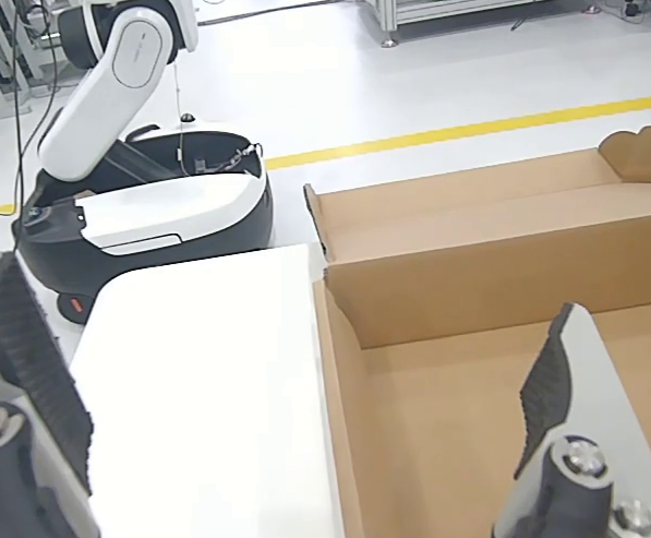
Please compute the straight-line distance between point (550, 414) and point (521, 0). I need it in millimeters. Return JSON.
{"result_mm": 3298}

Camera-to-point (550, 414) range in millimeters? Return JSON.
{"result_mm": 106}

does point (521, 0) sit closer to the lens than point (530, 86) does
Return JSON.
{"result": false}

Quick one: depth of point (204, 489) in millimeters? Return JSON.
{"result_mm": 307}

